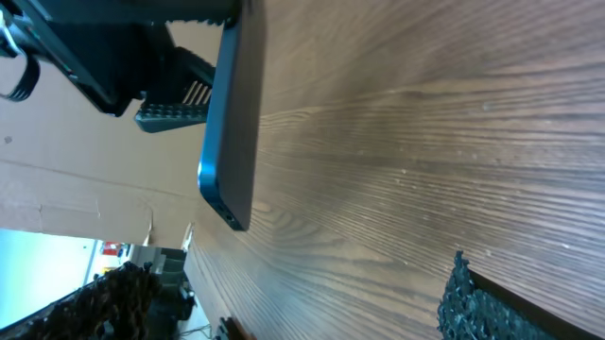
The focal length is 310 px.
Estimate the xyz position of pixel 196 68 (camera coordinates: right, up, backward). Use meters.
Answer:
(-0.074, 0.071, -0.218)

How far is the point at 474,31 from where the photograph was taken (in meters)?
0.252

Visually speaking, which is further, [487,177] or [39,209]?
[39,209]

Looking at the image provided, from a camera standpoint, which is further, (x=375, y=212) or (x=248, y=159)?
(x=375, y=212)

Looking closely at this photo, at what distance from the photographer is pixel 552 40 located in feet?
0.660

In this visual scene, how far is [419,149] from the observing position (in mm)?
272

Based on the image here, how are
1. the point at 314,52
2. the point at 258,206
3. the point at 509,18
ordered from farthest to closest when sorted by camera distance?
the point at 258,206
the point at 314,52
the point at 509,18

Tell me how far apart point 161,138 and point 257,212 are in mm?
447

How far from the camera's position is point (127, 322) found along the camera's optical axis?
0.276ft

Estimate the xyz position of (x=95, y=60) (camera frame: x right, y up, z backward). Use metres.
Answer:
(-0.110, 0.058, -0.162)

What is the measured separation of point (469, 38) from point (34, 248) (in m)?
4.946

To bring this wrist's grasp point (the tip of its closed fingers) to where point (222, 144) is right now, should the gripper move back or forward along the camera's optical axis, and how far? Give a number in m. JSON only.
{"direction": "forward", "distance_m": 0.032}

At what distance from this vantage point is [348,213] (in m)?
0.332

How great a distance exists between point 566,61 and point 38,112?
0.907 meters

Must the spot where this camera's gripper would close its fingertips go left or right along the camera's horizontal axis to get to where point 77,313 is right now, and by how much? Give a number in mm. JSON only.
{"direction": "left", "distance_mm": 49}

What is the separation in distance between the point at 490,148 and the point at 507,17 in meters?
0.104

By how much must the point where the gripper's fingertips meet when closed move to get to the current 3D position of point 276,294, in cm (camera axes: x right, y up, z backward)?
(-3.2, -13.8, -32.4)

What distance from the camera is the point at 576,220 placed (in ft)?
0.560

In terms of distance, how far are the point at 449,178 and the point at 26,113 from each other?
2.801ft

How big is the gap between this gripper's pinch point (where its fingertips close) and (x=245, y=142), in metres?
0.084

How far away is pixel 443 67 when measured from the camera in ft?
0.882

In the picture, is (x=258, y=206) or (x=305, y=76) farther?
(x=258, y=206)

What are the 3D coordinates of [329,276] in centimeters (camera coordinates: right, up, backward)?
(3.2, -11.8, -33.5)

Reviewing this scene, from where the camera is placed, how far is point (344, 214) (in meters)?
0.337

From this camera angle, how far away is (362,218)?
1.024ft

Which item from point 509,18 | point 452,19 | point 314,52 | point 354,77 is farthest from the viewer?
point 314,52

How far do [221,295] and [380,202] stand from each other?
0.423 m
